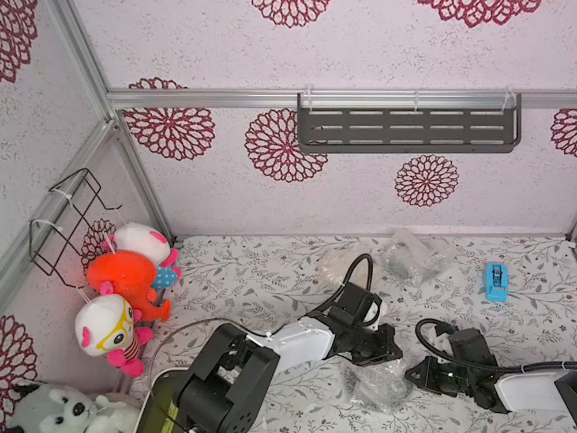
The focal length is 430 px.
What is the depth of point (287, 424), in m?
0.90
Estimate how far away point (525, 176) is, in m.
1.14
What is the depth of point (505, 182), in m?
1.16
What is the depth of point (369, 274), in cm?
90.1
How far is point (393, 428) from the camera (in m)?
0.89
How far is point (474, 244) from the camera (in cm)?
123.7
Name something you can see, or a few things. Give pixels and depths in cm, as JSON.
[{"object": "blue tape dispenser", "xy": [497, 276], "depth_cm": 109.8}, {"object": "white pink plush toy", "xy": [146, 240], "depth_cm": 96.3}, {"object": "white plush doll yellow glasses", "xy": [105, 325], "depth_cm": 81.6}, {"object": "red orange plush toy", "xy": [127, 274], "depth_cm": 90.4}, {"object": "grey husky plush toy", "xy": [98, 432], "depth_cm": 77.9}]
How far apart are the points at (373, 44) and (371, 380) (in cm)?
69.3
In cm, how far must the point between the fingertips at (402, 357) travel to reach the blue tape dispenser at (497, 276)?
35.5
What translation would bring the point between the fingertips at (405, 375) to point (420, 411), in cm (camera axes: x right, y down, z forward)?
2.7, 6.8, -3.7
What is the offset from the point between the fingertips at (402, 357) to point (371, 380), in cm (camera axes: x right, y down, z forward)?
-6.9, 4.4, -3.1
